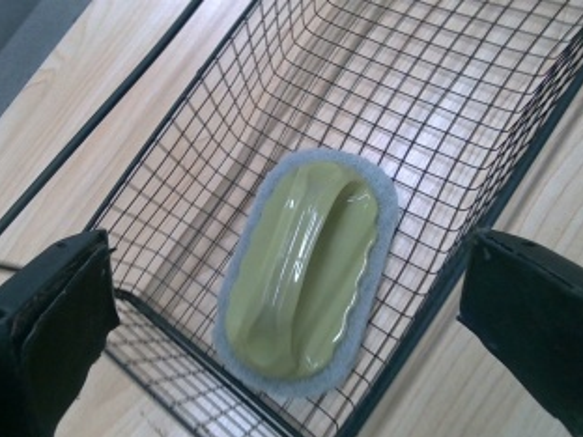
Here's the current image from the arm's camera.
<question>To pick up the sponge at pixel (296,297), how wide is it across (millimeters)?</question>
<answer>77 mm</answer>
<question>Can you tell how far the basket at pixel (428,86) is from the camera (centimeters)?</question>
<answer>25 cm</answer>
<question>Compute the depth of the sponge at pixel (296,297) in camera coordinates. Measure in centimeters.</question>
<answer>19 cm</answer>
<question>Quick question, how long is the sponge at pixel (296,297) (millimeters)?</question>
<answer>133 mm</answer>
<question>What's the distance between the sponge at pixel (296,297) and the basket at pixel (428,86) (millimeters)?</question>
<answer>159 mm</answer>
